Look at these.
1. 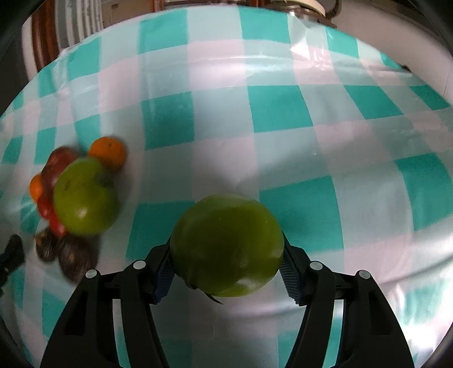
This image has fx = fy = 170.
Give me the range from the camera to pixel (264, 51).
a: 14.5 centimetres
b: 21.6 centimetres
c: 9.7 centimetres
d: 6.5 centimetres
a: 14.5 centimetres

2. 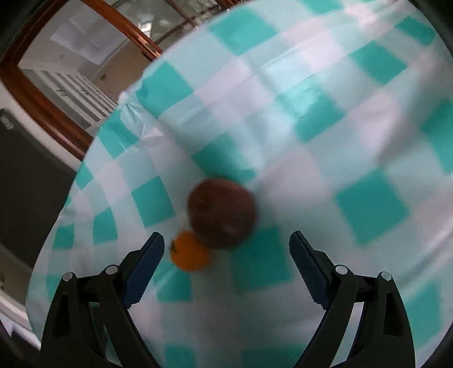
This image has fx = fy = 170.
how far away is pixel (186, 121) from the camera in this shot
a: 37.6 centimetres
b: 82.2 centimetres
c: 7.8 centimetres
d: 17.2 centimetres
d: 17.2 centimetres

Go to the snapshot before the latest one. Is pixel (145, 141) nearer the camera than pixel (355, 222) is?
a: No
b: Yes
a: No

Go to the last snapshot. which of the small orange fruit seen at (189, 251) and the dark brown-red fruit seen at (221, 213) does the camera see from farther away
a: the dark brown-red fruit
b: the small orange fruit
b: the small orange fruit

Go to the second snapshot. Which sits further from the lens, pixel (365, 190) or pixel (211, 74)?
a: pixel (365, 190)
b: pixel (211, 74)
b: pixel (211, 74)

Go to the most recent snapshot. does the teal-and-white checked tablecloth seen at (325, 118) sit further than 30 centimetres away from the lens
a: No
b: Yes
a: No

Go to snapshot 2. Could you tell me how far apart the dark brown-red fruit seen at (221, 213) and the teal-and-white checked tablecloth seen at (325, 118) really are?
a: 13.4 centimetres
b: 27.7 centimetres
a: 13.4 centimetres

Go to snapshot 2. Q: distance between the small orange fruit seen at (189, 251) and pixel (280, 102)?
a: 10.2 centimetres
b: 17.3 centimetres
b: 17.3 centimetres

